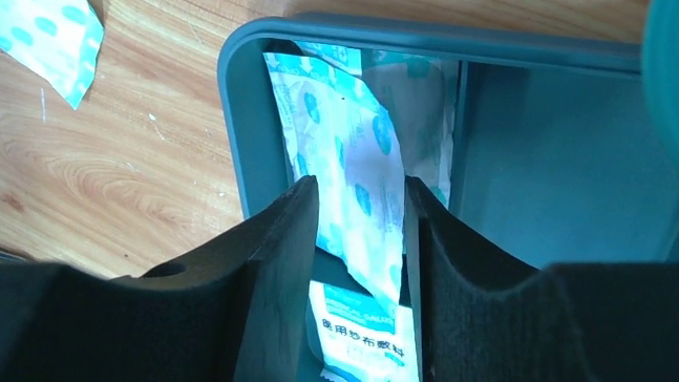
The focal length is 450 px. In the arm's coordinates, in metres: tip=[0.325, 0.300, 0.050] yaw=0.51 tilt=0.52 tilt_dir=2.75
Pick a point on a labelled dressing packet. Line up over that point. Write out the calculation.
Labelled dressing packet: at (343, 148)
Spot straight below the gripper: (363, 182)
Offset right in the image ≈ -0.007 m
Offset up in the image ≈ 0.012 m
Image right, in the arm's axes = (cos(yaw), sin(yaw)) = (cos(0.51), sin(0.51)) = (0.873, 0.488)
Image up, in the arm's axes = (-sin(yaw), cos(yaw)) = (-0.488, 0.873)
Move = offset right × image right + offset up × image up = -0.007 × (0.873, 0.488) + 0.012 × (-0.488, 0.873) = (-0.012, 0.007) m
Target = tip + move = (0.325, 0.300) + (-0.012, 0.007) = (0.313, 0.307) m
Distance to move = √((-0.012)² + 0.007²) = 0.014 m
Lined up already (within 0.02 m)? 0.014 < 0.02, so yes
